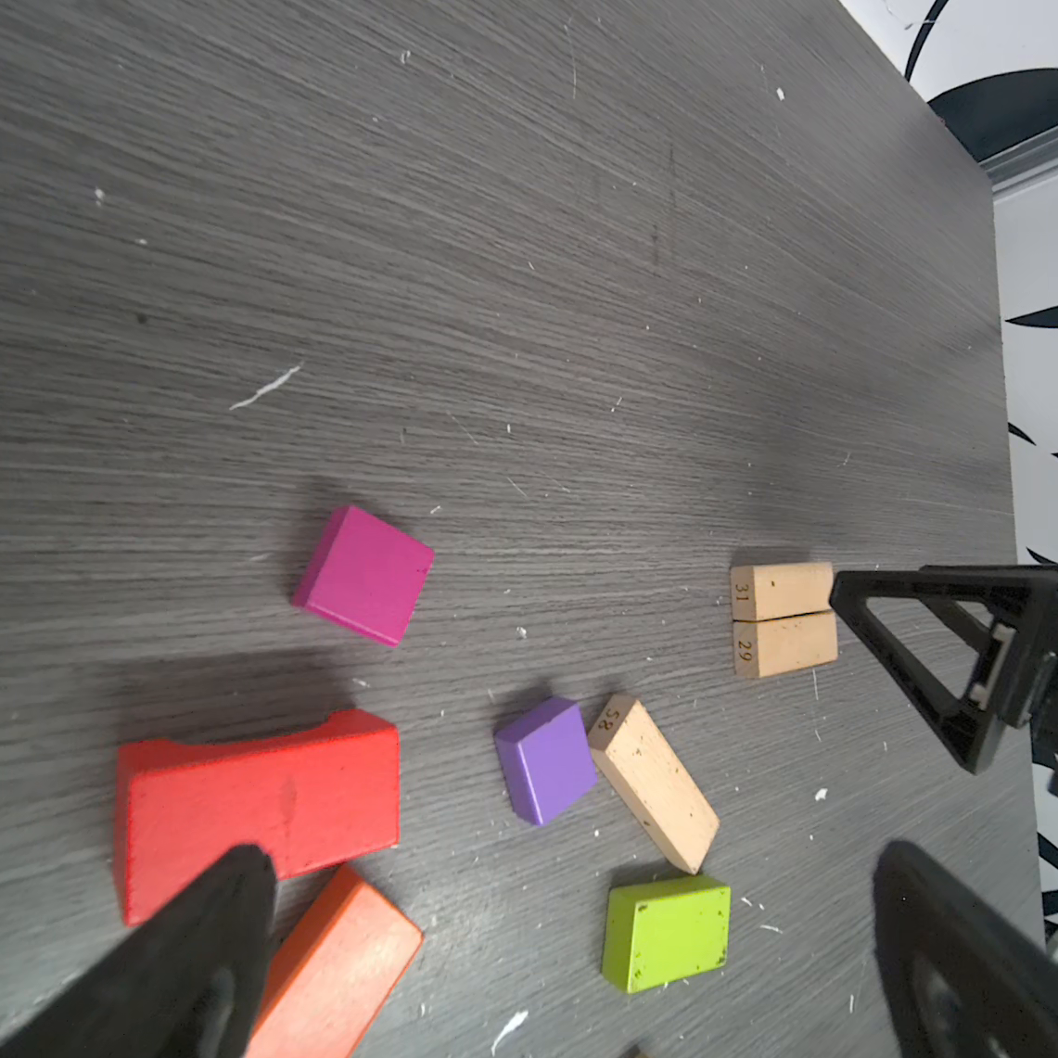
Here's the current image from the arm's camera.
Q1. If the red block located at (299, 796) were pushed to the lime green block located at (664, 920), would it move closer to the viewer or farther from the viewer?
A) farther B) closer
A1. A) farther

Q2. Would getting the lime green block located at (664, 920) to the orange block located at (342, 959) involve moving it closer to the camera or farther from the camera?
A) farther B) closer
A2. B) closer

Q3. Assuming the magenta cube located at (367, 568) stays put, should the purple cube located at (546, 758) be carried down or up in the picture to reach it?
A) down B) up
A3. B) up

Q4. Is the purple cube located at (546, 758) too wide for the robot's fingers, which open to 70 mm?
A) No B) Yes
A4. A) No

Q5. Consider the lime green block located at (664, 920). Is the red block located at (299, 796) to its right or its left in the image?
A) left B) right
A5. A) left

